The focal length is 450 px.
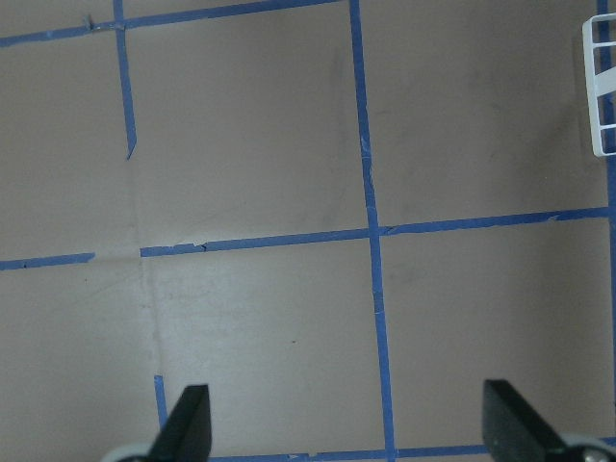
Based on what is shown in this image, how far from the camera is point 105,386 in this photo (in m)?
0.502

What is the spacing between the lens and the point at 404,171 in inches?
18.03

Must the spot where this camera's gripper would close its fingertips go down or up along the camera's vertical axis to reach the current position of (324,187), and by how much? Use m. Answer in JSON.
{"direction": "up", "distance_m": 0.103}

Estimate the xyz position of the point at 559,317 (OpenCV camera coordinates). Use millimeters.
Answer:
(256, 88, 458)

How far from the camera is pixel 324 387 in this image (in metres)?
0.483

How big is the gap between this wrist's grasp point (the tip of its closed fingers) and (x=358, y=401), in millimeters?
347

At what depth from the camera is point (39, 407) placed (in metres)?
0.510

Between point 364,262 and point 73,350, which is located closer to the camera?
point 364,262

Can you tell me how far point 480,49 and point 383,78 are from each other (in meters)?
0.099

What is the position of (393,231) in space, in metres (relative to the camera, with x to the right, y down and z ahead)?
(0.086, 0.000, 0.464)

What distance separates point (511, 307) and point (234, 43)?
394 mm

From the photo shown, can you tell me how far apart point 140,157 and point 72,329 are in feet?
0.681

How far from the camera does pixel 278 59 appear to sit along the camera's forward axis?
1.503ft

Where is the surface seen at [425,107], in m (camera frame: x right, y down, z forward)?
(0.117, -0.125, 0.451)

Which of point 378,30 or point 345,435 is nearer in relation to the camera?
point 378,30

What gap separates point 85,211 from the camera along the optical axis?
48.7 cm

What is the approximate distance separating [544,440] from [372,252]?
359 mm

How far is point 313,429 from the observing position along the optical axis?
19.20 inches

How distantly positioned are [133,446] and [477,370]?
15.35 inches

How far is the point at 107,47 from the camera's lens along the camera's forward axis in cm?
47.0

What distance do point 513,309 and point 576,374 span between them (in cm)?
9.5

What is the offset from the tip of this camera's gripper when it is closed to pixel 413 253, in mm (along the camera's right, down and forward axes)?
(95, -34, 304)

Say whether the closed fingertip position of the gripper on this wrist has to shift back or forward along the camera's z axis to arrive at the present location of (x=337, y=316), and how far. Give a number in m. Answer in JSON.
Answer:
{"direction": "forward", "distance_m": 0.315}

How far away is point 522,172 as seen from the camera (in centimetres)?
44.9

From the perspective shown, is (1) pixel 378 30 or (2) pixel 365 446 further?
(2) pixel 365 446
